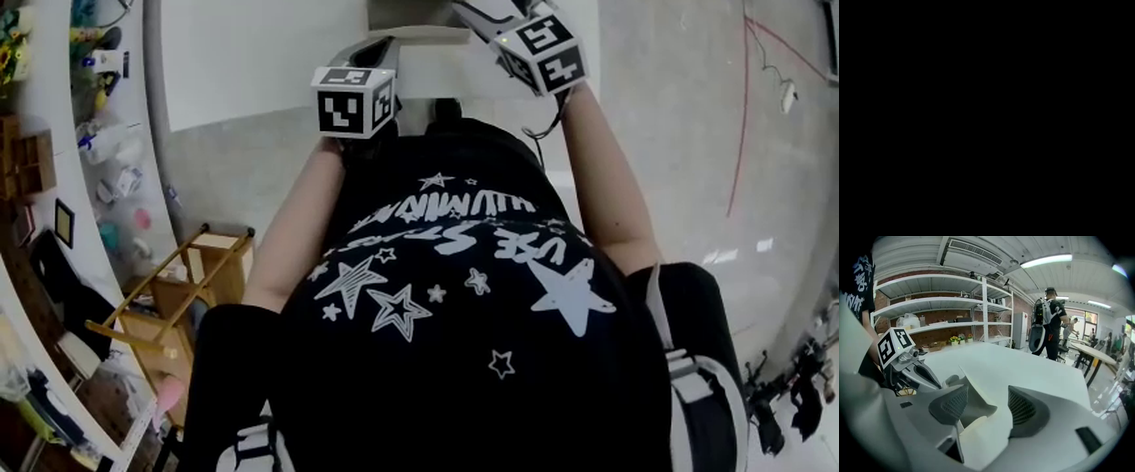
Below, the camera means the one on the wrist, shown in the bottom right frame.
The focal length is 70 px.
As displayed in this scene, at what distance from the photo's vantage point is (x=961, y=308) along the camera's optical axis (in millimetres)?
1518

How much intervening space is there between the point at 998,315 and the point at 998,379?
2587 mm

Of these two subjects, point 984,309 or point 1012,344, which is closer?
point 984,309

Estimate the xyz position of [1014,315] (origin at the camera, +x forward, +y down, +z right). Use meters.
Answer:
(2.550, -1.525, 1.116)

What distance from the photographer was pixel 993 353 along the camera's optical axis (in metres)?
0.459

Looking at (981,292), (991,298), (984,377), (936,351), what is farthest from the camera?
(991,298)

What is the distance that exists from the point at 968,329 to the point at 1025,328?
7.785 ft

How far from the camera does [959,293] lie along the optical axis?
54.28 inches

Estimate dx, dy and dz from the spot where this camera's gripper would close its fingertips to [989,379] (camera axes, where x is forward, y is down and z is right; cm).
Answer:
(13.4, 4.2, 1.2)

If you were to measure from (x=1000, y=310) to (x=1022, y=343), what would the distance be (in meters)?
1.758

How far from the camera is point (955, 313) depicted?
1.536 metres

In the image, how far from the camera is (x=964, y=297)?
3.831ft

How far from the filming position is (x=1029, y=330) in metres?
4.042

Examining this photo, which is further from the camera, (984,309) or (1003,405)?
(984,309)

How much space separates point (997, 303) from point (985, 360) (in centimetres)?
175.0

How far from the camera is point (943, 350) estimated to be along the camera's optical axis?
1.076 meters

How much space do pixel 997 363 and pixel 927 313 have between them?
184.7cm

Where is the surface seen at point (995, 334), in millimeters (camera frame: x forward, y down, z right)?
(2547, -667, 295)

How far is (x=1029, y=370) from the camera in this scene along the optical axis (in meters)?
0.267

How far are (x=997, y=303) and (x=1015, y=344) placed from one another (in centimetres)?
189.0

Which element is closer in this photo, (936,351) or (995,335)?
(936,351)

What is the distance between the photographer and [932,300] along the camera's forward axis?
0.732 metres

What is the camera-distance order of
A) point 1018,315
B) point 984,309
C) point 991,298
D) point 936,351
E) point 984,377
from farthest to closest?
point 1018,315
point 991,298
point 984,309
point 936,351
point 984,377

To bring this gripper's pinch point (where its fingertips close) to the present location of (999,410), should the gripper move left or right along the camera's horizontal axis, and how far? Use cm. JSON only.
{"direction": "right", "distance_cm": 3.4}

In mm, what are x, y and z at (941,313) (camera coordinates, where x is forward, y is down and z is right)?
(1336, -930, -1072)

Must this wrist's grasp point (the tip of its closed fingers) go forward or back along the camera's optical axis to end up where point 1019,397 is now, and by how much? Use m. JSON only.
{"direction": "back", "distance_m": 0.038}

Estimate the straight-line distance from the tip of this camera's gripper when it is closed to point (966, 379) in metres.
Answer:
0.140
